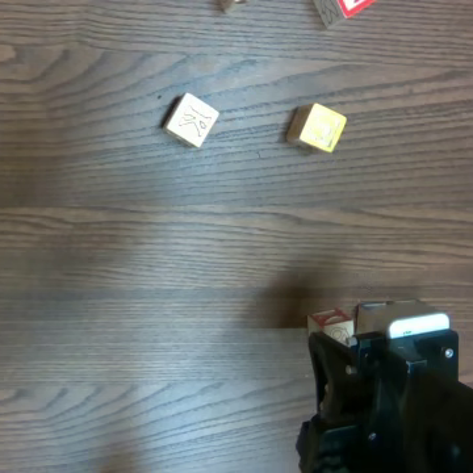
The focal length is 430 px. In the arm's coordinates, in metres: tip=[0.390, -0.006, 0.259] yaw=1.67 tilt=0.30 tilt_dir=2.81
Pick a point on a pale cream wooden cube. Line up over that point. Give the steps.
Pale cream wooden cube: pixel (193, 117)
Going straight down, the gripper lands at: (132, 218)
Offset right in the picture ≈ 0.045 m
Offset up in the picture ≈ 0.079 m
Picture right, in the arm's axes = (cos(yaw), sin(yaw)) = (cos(1.67), sin(1.67)) = (-0.099, 0.995)
Picture up, in the arm's axes = (-sin(yaw), cos(yaw)) = (-0.995, -0.099)
Move = offset right × picture right + offset up × picture up = 0.045 × (-0.099, 0.995) + 0.079 × (-0.995, -0.099) = (-0.083, 0.037) m
New position = tip + move = (0.390, -0.006) + (-0.083, 0.037) = (0.307, 0.031) m
Length of the move = √((-0.083)² + 0.037²) = 0.091 m
Lined up to begin with (within 0.02 m)? 0.091 ≥ 0.02, so no
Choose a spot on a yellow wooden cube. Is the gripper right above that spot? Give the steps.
Yellow wooden cube: pixel (317, 129)
Going straight down, the gripper lands at: (132, 218)
Offset right in the picture ≈ 0.141 m
Offset up in the picture ≈ 0.072 m
Picture right, in the arm's axes = (cos(yaw), sin(yaw)) = (cos(1.67), sin(1.67)) = (-0.099, 0.995)
Picture up, in the arm's axes = (-sin(yaw), cos(yaw)) = (-0.995, -0.099)
Move = offset right × picture right + offset up × picture up = 0.141 × (-0.099, 0.995) + 0.072 × (-0.995, -0.099) = (-0.086, 0.133) m
New position = tip + move = (0.390, -0.006) + (-0.086, 0.133) = (0.304, 0.127) m
Length of the move = √((-0.086)² + 0.133²) = 0.158 m
Lined up (within 0.02 m)? 0.158 ≥ 0.02, so no
